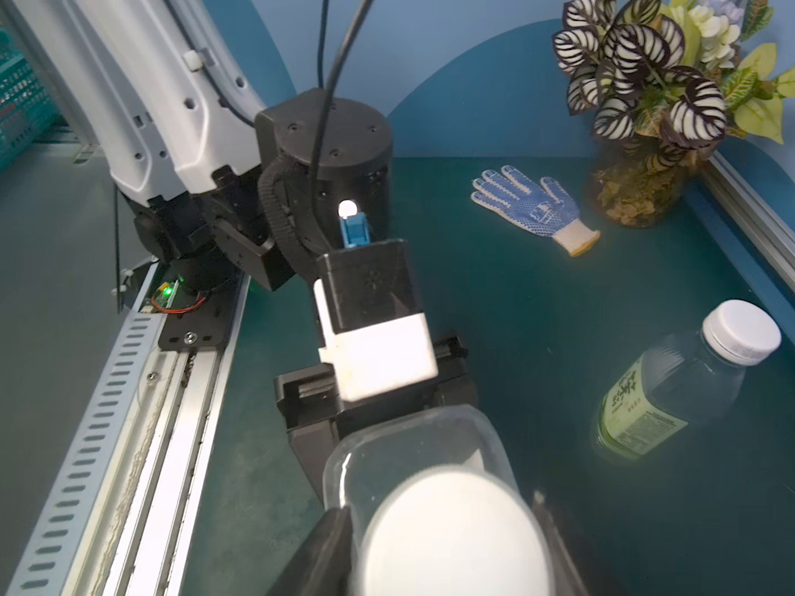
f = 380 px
Query: From the camera's view, is it false that the slim bottle at <681, 382> is to the left of the gripper?
Result: Yes
Query: If the centre marker had to be moved to sit on the slim bottle at <681, 382>, should the marker go left or right?
Result: Right
Query: A puck slides from the white bottle cap at <741, 333> horizontally toward the left border of the image. Will it go over the image's central vertical line?
Result: Yes
